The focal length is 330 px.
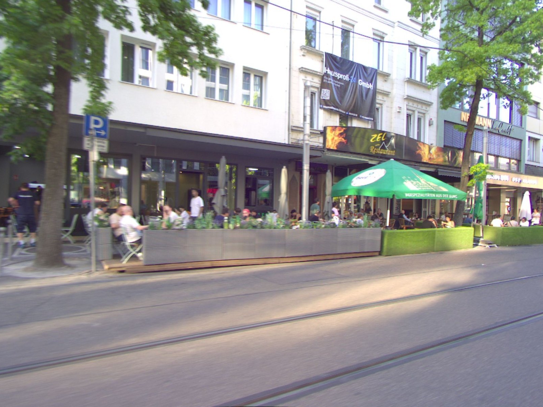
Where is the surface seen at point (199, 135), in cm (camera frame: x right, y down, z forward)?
(-242, -216, 1102)

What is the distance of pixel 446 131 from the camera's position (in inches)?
896

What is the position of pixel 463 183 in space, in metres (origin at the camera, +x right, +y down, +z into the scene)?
(8.64, -0.85, 15.52)

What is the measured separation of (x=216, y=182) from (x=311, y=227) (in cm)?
301

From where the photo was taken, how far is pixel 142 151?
40.5 feet

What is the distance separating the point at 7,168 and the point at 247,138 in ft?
45.5

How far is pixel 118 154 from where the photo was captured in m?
12.0

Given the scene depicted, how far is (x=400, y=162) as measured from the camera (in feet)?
45.4

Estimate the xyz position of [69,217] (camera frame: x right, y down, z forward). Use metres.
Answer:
(-6.93, 0.47, 11.16)

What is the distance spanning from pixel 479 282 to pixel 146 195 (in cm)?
1458

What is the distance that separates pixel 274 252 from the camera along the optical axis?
9.23 metres

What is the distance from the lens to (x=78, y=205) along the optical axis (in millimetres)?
11308

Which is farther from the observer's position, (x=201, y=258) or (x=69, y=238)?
(x=69, y=238)

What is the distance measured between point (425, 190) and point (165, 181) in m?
13.3

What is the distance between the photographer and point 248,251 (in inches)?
344

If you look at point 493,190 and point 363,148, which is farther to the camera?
point 493,190

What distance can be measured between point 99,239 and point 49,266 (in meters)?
1.14

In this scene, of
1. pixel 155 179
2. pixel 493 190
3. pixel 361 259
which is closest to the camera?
pixel 361 259

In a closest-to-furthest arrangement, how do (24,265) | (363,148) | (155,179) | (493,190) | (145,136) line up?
(24,265), (145,136), (363,148), (155,179), (493,190)

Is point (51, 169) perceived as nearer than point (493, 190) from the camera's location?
Yes

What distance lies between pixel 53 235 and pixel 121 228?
1.48m

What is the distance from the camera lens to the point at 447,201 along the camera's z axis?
2343 centimetres

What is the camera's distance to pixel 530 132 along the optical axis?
96.9 feet
